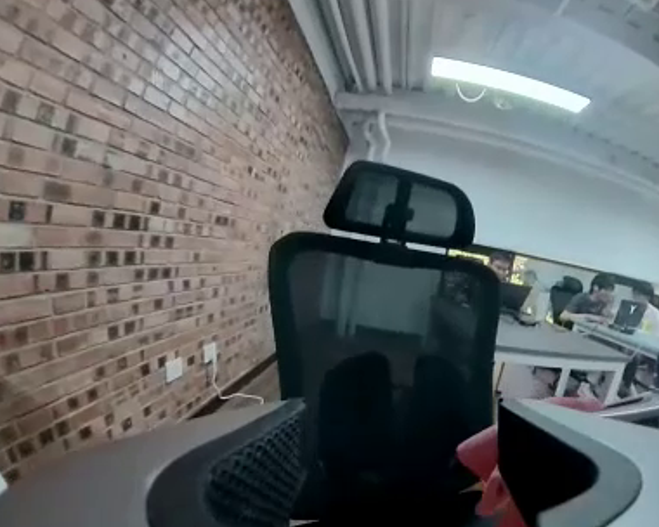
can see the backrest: Yes
